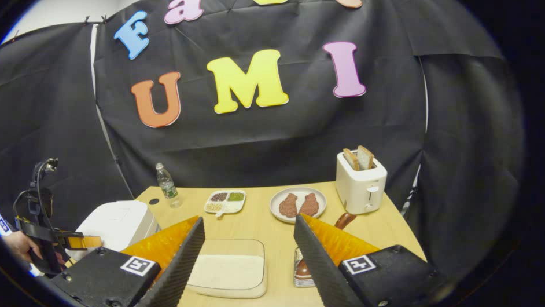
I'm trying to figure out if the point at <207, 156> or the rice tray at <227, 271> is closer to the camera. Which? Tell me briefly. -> Should be the rice tray at <227, 271>.
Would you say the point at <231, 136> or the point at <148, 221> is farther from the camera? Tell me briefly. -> The point at <231, 136> is further away.
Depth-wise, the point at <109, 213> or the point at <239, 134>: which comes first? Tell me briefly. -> The point at <109, 213> is the nearer one.
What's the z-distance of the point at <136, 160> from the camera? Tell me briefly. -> Estimated at 89.9 centimetres.
